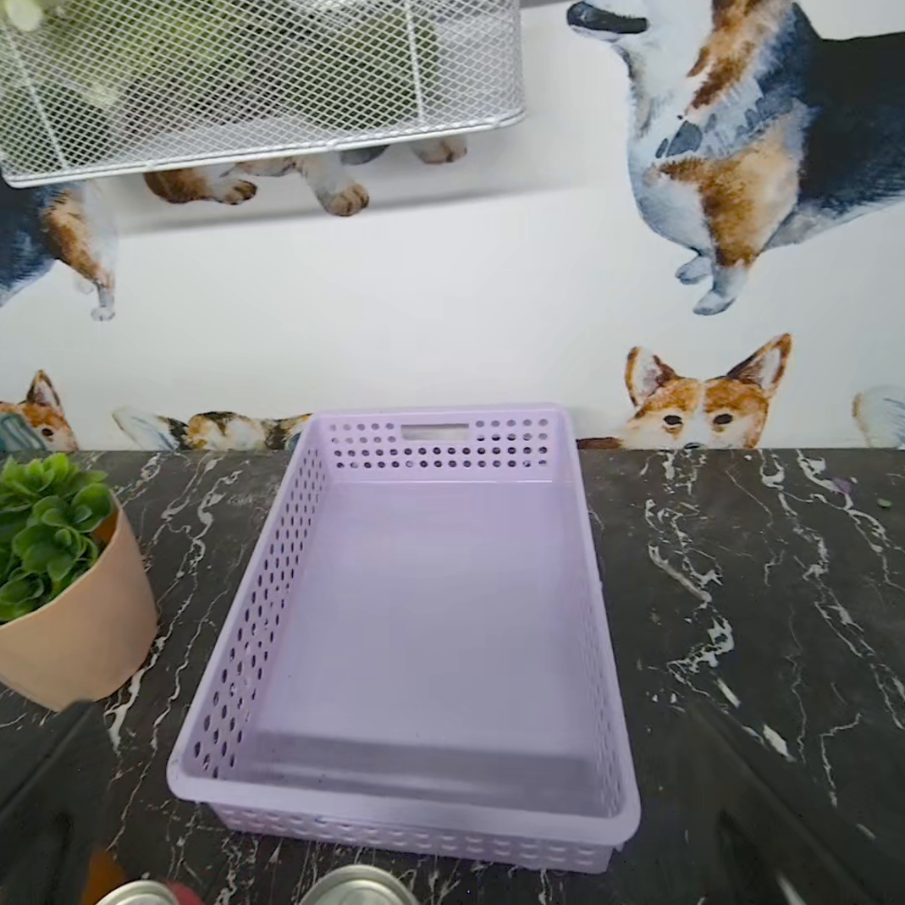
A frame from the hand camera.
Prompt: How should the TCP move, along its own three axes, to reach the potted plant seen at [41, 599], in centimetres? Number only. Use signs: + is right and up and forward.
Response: [-25.3, -21.0, 24.0]

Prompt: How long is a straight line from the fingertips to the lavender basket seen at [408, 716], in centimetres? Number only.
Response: 35.4

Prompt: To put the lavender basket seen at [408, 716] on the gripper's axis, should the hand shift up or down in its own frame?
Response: down

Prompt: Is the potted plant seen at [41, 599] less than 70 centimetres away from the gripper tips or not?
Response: Yes

